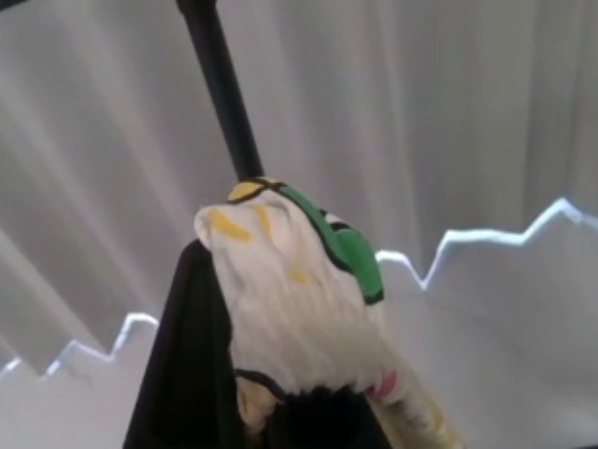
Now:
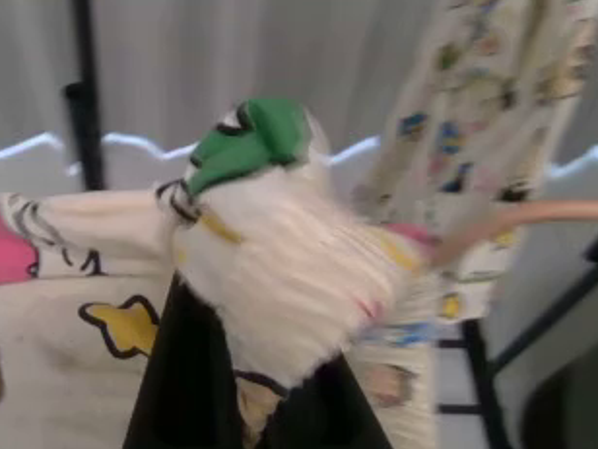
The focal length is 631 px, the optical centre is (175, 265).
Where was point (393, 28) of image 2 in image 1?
[551, 92]
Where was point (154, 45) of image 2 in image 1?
[299, 187]
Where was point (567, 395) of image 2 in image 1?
out of view
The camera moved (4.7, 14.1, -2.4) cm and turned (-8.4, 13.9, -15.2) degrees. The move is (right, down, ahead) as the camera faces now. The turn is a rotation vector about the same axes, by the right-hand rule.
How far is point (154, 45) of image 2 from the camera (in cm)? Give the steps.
Match in image 1: (299, 187)
Lens distortion: small
Without the rotation = (299, 187) rotated by (8.4, -13.9, 15.2) degrees = (175, 110)
Disparity in y = 110 - 45 = 65 px
Pixels from centre = 110 - 265 = -155 px
Depth = (focal length * move down - pixels from centre * move ahead) / disparity = (631 * 14.1 - (-155) * (-2.4)) / 65 = (8897.1 - 372) / 65 = 8525.1 / 65 = 131.2 cm
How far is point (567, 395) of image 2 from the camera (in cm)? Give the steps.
Match in image 1: out of view, so can't triangulate
Estimated depth: about 105.5 cm
